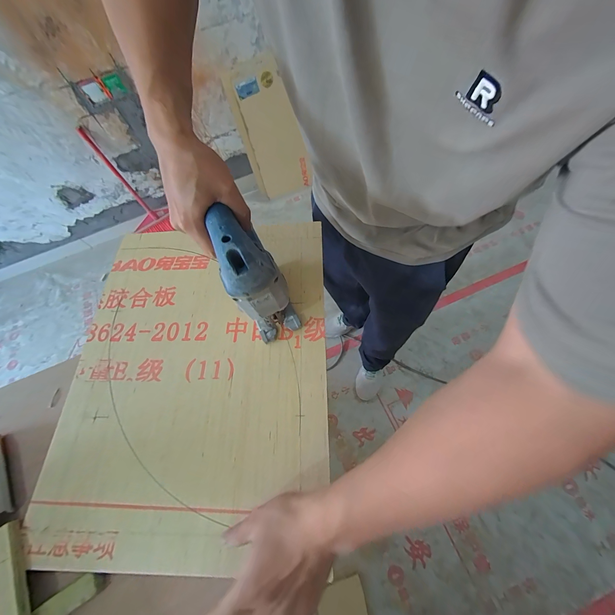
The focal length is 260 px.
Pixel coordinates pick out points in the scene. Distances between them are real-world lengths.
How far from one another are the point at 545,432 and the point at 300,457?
289mm

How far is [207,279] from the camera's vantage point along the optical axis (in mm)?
487

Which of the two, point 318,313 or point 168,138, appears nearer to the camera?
point 168,138

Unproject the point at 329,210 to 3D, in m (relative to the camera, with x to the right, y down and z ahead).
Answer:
(0.046, -0.202, 0.539)

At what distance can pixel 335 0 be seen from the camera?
0.174 metres

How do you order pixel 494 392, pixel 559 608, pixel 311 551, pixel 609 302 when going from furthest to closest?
pixel 559 608 > pixel 311 551 > pixel 494 392 > pixel 609 302

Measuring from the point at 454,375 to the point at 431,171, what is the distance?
1.068 m

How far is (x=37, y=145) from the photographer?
1.109 meters

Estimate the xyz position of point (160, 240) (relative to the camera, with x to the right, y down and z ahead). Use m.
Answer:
(-0.301, -0.136, 0.530)

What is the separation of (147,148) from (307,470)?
1.533 metres

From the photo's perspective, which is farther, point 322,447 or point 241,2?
point 241,2

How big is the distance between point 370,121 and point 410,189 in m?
0.083

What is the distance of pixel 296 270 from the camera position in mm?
476

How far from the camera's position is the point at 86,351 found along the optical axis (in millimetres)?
447

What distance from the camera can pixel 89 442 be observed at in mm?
387

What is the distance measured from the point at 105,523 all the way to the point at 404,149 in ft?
1.904

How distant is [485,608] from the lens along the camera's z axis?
866 millimetres

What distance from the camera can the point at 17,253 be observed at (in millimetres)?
1388

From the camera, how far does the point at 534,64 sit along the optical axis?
0.132 metres

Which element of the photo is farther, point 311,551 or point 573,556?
point 573,556

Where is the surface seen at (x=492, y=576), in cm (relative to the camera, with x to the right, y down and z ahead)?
(63.0, 91.6, 88.2)

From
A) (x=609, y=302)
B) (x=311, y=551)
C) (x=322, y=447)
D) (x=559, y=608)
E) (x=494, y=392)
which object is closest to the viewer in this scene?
(x=609, y=302)

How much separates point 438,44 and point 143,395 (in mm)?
522
